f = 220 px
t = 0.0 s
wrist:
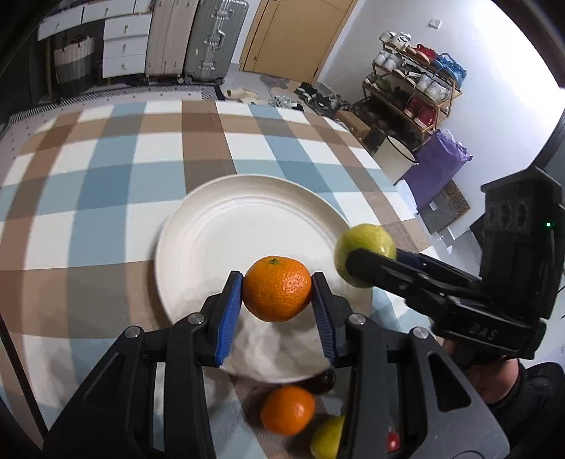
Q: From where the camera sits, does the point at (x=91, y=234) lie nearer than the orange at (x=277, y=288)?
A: no
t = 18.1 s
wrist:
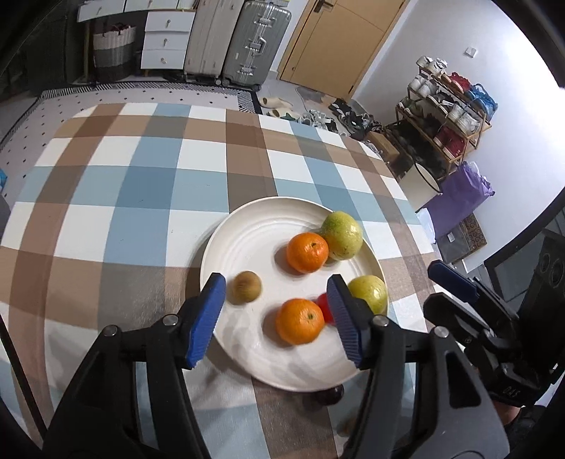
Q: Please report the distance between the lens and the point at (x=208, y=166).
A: 26.5 cm
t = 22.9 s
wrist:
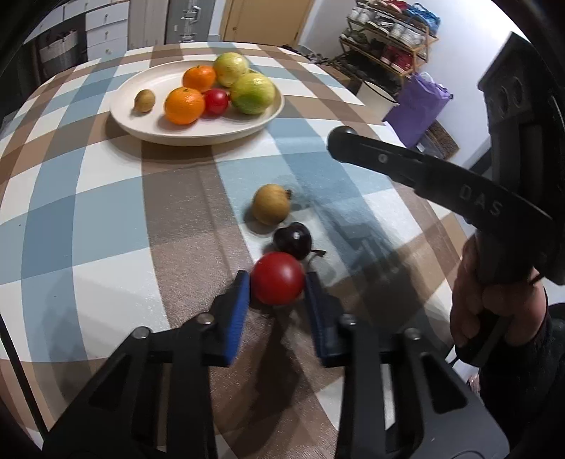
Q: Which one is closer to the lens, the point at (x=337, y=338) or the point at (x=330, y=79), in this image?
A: the point at (x=337, y=338)
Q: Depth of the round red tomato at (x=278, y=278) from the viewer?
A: 11.4 cm
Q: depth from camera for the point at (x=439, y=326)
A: 15.6 cm
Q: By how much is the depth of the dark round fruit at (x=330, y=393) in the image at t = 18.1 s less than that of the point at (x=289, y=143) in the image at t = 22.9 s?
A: 8.3 cm
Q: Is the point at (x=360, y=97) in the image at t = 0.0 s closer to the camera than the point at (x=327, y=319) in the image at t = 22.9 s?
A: no
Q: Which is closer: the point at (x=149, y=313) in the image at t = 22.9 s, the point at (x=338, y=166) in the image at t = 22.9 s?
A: the point at (x=149, y=313) in the image at t = 22.9 s
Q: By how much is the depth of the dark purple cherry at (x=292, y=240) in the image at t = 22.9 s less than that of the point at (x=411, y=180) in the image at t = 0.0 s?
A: 105.7 cm
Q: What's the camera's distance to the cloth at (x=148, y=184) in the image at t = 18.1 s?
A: 21.7 cm
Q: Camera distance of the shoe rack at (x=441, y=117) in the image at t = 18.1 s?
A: 108.4 cm
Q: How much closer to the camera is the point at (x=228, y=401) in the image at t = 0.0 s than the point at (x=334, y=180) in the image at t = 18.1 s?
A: 23.0 cm
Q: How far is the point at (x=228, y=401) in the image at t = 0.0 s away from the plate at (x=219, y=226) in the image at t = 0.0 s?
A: 15.6 cm
